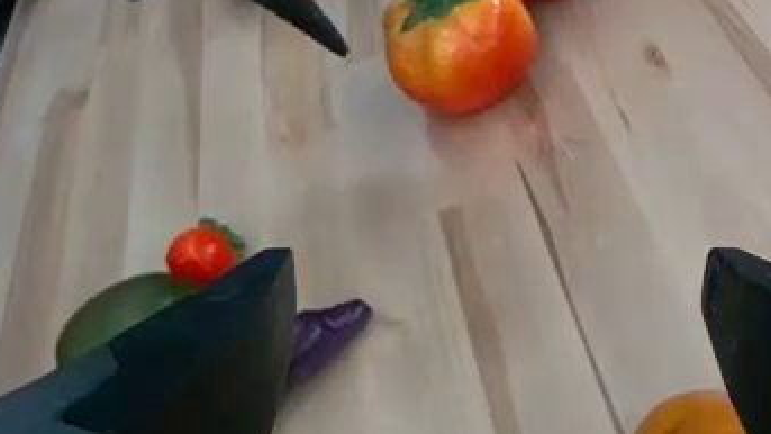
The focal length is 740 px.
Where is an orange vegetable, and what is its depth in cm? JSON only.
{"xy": [459, 30], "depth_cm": 34.1}
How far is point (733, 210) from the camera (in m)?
0.30
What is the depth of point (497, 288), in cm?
31.8
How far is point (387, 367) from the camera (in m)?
0.31
